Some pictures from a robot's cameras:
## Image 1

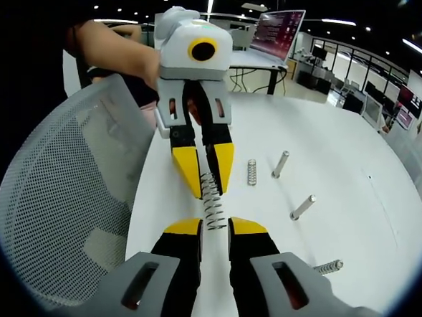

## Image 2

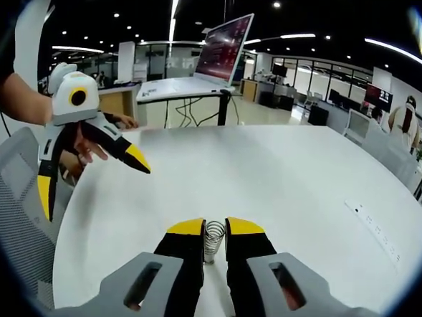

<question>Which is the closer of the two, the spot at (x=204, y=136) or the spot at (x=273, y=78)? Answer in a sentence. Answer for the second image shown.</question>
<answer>That's the spot at (x=204, y=136).</answer>
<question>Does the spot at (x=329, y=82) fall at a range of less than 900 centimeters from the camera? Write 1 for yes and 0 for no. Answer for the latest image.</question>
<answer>1</answer>
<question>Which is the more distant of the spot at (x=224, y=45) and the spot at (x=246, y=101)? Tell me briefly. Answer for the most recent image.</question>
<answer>The spot at (x=246, y=101), by depth.</answer>
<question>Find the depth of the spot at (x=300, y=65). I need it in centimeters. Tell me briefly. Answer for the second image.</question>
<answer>Estimated at 442.2 centimeters.</answer>
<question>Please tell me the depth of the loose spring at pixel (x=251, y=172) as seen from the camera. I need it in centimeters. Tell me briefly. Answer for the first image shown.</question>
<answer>Estimated at 26.2 centimeters.</answer>
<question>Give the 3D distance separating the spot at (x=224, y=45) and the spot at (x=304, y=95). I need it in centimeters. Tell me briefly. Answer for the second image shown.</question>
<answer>About 588.0 centimeters, straight-line.</answer>
